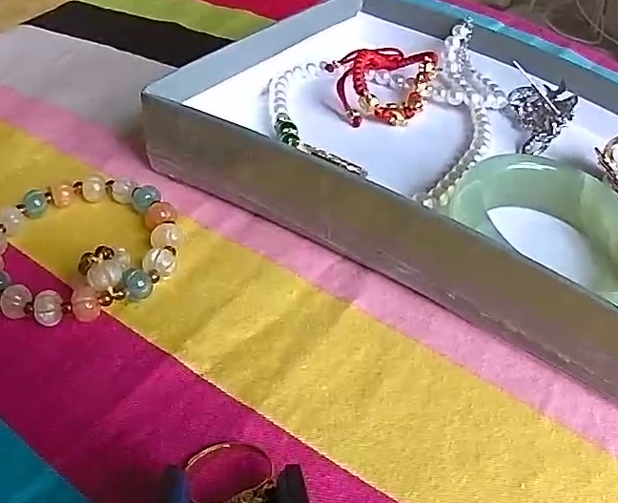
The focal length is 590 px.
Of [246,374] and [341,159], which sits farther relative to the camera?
[341,159]

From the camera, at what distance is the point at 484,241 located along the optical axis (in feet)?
0.481

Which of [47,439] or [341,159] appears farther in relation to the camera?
[341,159]

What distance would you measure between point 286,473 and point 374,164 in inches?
5.22

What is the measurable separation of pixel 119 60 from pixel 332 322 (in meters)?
0.198

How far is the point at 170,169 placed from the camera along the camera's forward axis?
0.199 m

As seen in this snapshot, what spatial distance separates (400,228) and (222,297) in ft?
0.174

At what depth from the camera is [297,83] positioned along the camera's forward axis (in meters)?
0.254

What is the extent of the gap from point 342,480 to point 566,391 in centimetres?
7.1

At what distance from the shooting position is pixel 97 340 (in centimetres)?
14.9

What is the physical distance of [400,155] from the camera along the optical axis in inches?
8.77

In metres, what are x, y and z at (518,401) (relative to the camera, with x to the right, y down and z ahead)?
(0.057, 0.038, 0.147)

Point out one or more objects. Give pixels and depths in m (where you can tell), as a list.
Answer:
- gold ring (215, 451)
- jade bangle (493, 194)
- grey tray (416, 276): 0.166 m

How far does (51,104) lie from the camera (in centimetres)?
24.5

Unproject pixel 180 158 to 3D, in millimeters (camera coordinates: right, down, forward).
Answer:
(-42, -32, 194)

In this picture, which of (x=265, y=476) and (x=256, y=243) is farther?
(x=256, y=243)

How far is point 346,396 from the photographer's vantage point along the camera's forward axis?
0.143 metres

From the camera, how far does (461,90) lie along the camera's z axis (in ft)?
0.865
